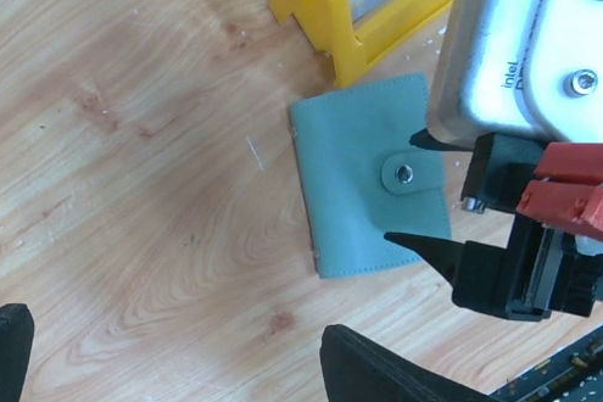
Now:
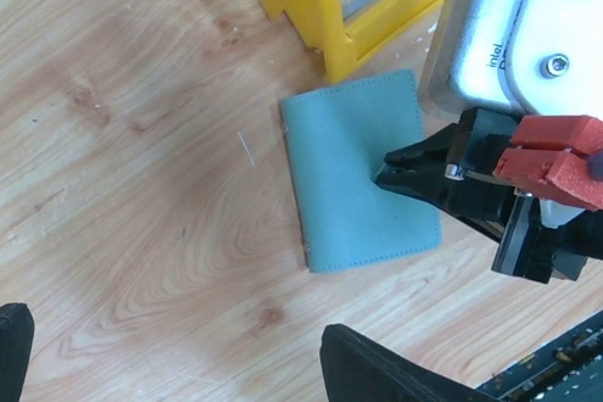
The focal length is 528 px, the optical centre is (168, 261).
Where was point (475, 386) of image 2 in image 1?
[489, 392]
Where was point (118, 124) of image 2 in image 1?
[126, 130]
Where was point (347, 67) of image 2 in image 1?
[357, 71]
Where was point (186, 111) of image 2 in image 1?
[194, 116]
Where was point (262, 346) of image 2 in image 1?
[272, 352]
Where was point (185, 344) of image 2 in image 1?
[194, 350]
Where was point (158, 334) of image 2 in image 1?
[167, 340]
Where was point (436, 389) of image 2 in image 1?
on the gripper
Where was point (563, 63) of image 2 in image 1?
moved
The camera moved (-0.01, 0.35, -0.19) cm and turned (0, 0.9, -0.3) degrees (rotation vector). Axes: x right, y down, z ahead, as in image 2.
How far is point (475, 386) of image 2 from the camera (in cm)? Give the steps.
Match in image 1: (489, 392)
Lens distortion: small
Corrected for the turn = (489, 392) rotated by (0, -0.9, 0.3) degrees = (477, 392)
Shift in y = 392 - 386 = 6 px, too small to triangulate
Depth by eye ≈ 33.9 cm
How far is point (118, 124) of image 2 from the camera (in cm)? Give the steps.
Match in image 1: (126, 130)
Lens distortion: small
Corrected for the turn = (126, 130) rotated by (0, -0.9, 0.3) degrees = (118, 130)
Shift in y = 130 - 124 = 6 px, too small to triangulate
Depth by eye ≈ 31.0 cm
